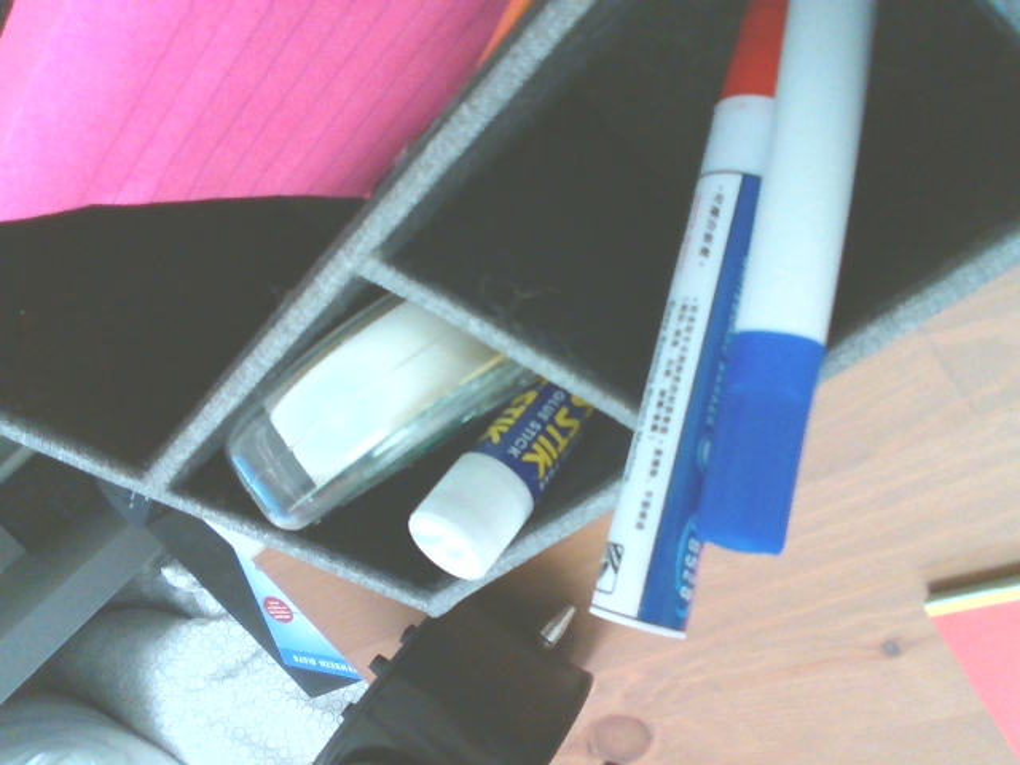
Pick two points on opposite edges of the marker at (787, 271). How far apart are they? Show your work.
Actual span ≈ 1.4 cm
Edge pixels: (746, 264), (837, 281)
Span in pixels = √((837 - 746)² + (281 - 264)²) = 93 px
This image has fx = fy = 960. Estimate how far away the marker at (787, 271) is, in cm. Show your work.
Depth = focal length × actual span / span in pixels = 960 × 1.4 / 93 = 14.5 cm
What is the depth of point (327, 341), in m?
0.176
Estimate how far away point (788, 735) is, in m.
0.319
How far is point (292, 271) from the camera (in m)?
0.264
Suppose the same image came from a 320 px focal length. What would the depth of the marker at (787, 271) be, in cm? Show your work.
Depth = focal length × actual span / span in pixels = 320 × 1.4 / 93 = 4.8 cm
